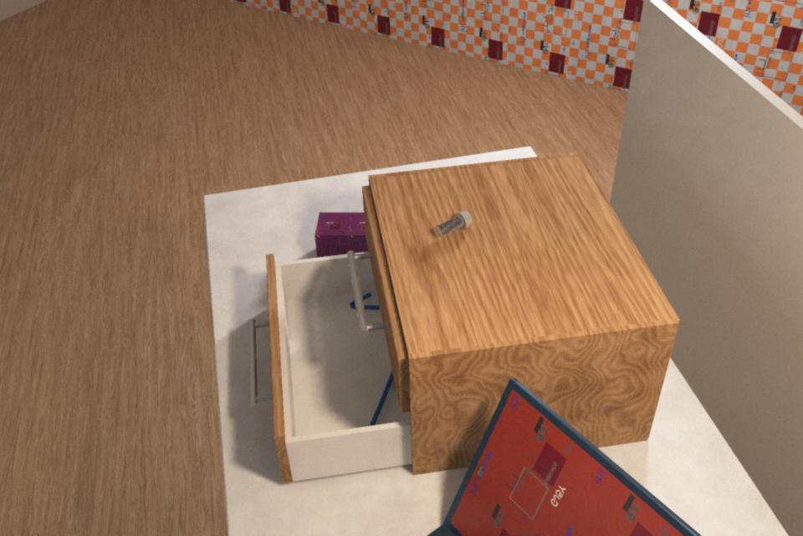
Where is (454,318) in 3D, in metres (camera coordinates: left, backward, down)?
(-0.063, -0.970, 0.060)

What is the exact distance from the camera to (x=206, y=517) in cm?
189.8

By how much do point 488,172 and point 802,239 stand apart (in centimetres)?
47.0

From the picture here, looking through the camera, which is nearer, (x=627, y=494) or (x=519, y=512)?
(x=627, y=494)

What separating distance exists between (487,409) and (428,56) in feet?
9.562

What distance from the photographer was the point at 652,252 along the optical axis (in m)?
1.667

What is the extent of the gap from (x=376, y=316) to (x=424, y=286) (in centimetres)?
27.8

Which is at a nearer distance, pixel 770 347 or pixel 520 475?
pixel 520 475

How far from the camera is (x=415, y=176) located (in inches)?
47.35

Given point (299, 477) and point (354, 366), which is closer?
point (299, 477)

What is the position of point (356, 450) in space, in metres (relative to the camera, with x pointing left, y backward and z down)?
(0.057, -1.033, 0.231)

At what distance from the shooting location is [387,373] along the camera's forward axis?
118.9 cm

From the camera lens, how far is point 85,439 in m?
2.082

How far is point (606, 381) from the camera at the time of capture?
1.002 metres

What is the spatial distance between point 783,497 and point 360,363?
750mm

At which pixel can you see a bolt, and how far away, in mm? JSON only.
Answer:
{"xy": [454, 224], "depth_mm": 1083}

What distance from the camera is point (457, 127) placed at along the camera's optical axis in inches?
126.11

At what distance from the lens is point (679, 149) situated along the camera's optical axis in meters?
1.490
